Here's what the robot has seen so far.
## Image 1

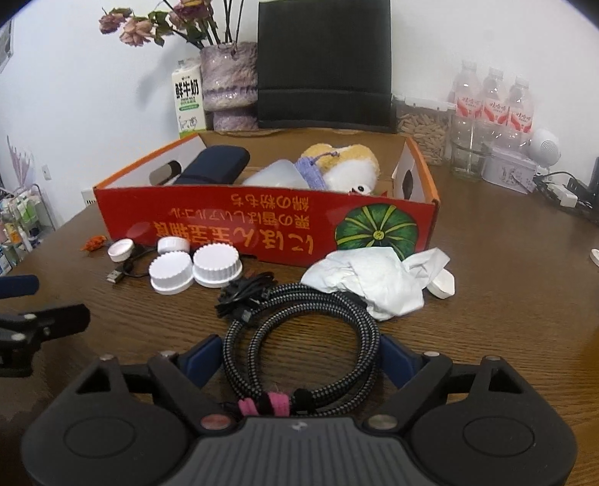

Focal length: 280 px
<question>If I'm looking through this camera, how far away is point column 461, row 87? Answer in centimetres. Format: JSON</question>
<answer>{"estimate_cm": 42.6}</answer>
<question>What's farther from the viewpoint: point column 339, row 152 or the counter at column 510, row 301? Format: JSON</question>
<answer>{"estimate": "point column 339, row 152"}</answer>
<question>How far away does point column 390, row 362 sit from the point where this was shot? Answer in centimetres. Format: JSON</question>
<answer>{"estimate_cm": 11.6}</answer>
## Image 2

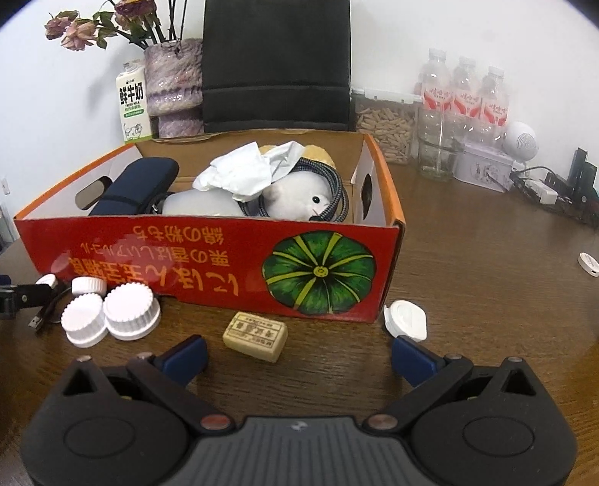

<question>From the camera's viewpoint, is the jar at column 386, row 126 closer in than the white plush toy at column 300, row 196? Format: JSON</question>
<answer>{"estimate": false}</answer>
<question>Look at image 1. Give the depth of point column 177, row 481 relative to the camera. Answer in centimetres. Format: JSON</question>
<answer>{"estimate_cm": 3.2}</answer>
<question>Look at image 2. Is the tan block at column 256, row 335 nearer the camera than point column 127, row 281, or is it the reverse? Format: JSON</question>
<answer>{"estimate": "tan block at column 256, row 335"}</answer>
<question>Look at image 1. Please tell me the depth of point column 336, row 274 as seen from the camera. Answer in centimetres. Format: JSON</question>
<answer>{"estimate_cm": 16.8}</answer>
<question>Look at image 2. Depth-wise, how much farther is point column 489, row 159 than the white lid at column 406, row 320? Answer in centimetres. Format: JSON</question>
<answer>{"estimate_cm": 22.3}</answer>
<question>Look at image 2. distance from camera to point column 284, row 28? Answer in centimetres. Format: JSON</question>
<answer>{"estimate_cm": 35.8}</answer>
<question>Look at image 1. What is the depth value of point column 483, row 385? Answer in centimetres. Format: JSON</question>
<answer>{"estimate_cm": 6.3}</answer>
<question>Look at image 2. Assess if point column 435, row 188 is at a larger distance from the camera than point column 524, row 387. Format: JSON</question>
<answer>{"estimate": true}</answer>
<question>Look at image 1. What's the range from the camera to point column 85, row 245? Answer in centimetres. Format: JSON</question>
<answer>{"estimate_cm": 26.8}</answer>
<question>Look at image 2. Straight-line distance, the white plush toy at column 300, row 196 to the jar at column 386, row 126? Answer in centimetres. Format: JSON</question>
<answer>{"estimate_cm": 27.9}</answer>
